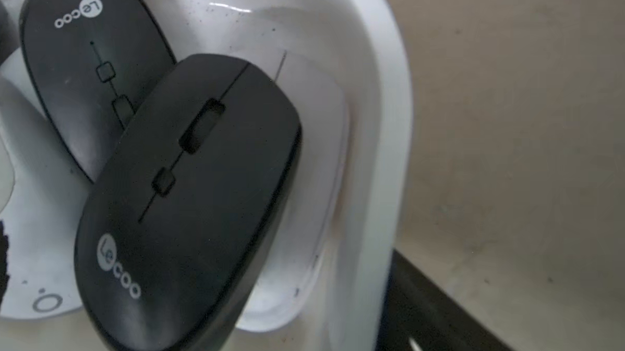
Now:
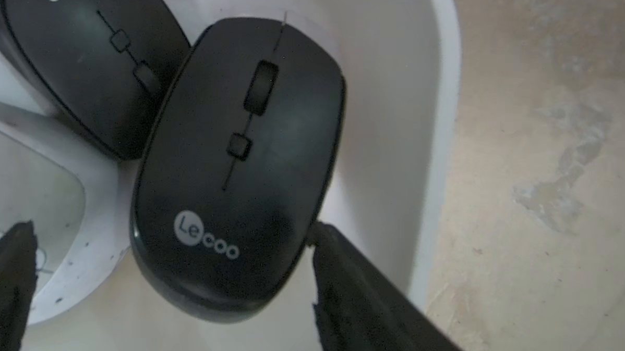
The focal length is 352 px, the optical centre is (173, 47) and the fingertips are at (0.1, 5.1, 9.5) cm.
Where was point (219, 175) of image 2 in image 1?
[138, 207]
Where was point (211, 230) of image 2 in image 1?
[121, 260]
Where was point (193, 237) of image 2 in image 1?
[107, 262]
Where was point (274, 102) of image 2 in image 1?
[210, 142]
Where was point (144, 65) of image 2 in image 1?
[124, 99]
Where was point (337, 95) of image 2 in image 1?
[288, 143]
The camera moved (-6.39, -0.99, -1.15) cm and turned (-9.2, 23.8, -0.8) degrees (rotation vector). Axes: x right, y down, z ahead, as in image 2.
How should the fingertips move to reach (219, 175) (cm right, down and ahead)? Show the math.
Same point in image 1: (138, 207)
Lens distortion: small
With the camera's turn undone = (138, 207) rotated by (9.2, -23.8, 0.8) degrees = (-21, 158)
Parallax in x = -21 - 219 = -240 px
Pixels from centre = -21 - 173 = -194 px
Depth = (focal length * move right - pixels from centre * move ahead) / parallax = (352 * (-6.39) - (-194) * (-1.15)) / (-240) = (-2249.28 - 223.1) / (-240) = -2472.38 / (-240) = 10.3 cm
Right of the camera: about 1.3 cm
Down from the camera: about 3.5 cm
From the fingertips = (right, down, depth) - fingertips = (1.3, 3.5, 10.3) - (0.1, 5.1, 9.5) = (1.2, -1.6, 0.8) cm
Between the fingers? maybe
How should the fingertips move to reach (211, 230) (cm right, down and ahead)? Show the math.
Same point in image 1: (121, 260)
Lens distortion: small
With the camera's turn undone = (121, 260) rotated by (9.2, -23.8, 0.8) degrees = (-39, 213)
Parallax in x = -39 - 211 = -250 px
Pixels from centre = -39 - 173 = -212 px
Depth = (focal length * move right - pixels from centre * move ahead) / parallax = (352 * (-6.39) - (-212) * (-1.15)) / (-250) = (-2249.28 - 243.8) / (-250) = -2493.08 / (-250) = 10.0 cm
Right of the camera: about 1.1 cm
Down from the camera: about 4.9 cm
From the fingertips = (right, down, depth) - fingertips = (1.1, 4.9, 10.0) - (0.1, 5.1, 9.5) = (1.0, -0.2, 0.5) cm
Between the fingers? yes
